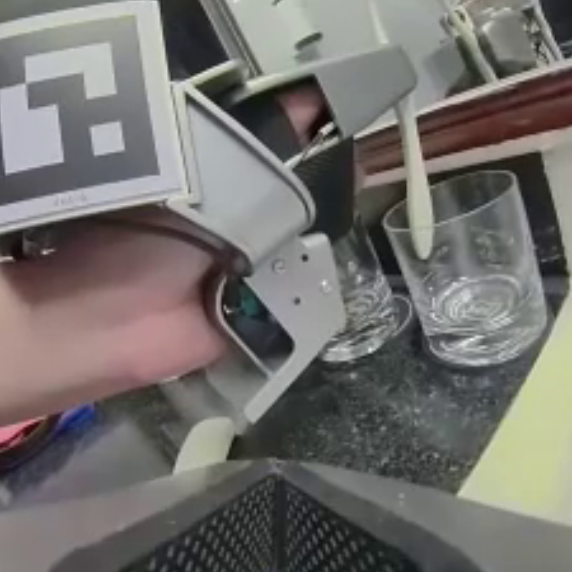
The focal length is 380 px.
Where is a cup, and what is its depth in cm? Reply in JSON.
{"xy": [476, 291], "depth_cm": 19.0}
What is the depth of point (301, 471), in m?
0.099
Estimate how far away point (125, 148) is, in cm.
9.7
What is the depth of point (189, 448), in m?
0.231
